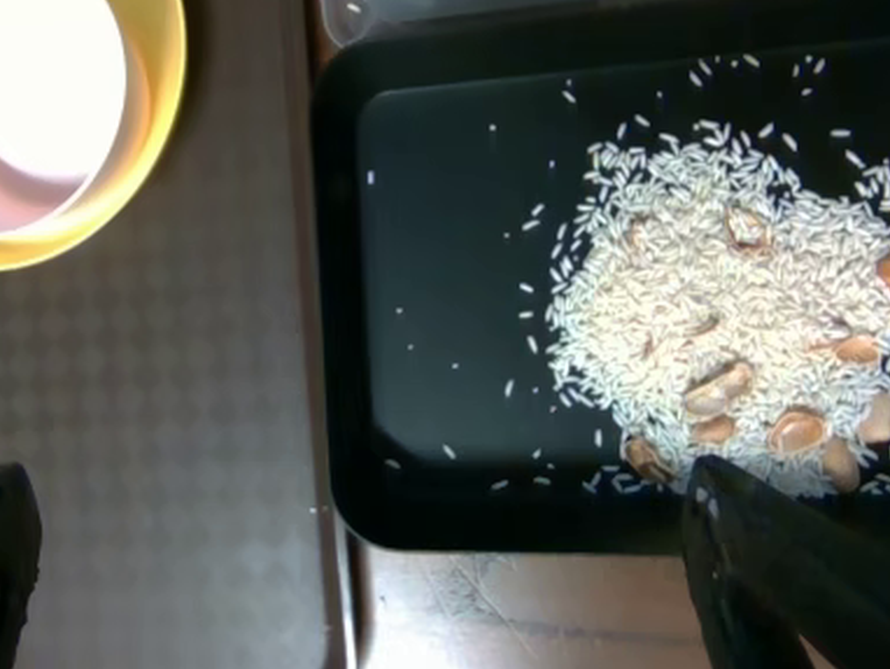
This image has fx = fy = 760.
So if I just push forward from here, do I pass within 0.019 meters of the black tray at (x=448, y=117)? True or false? False
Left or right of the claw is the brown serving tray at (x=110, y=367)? Left
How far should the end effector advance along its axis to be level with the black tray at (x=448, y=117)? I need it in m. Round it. 0.23 meters
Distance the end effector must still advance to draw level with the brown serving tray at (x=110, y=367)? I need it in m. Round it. 0.21 meters
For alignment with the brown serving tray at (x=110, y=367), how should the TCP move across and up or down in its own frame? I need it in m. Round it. 0.11 meters left, then 0.12 meters down
